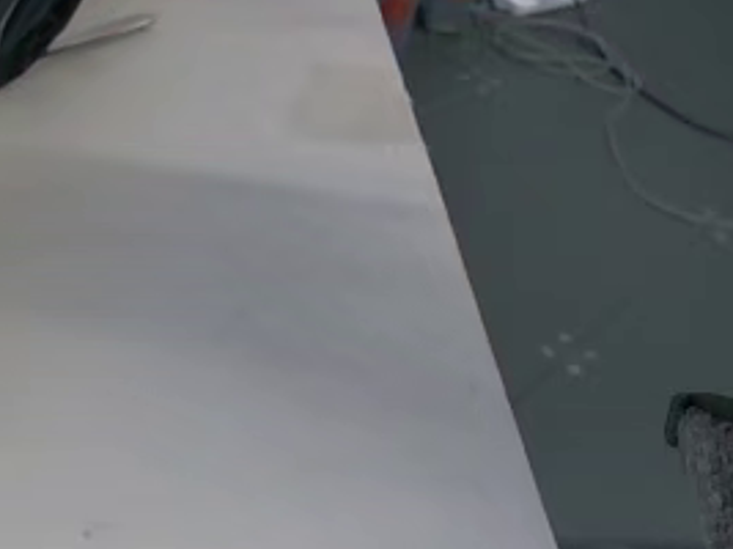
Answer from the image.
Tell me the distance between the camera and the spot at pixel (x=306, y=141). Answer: roughly 434 millimeters
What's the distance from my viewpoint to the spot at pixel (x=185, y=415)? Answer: roughly 311 millimeters
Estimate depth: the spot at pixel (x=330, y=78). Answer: roughly 471 millimeters
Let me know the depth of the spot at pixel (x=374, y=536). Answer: roughly 298 millimeters
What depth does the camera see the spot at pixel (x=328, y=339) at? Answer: roughly 352 millimeters
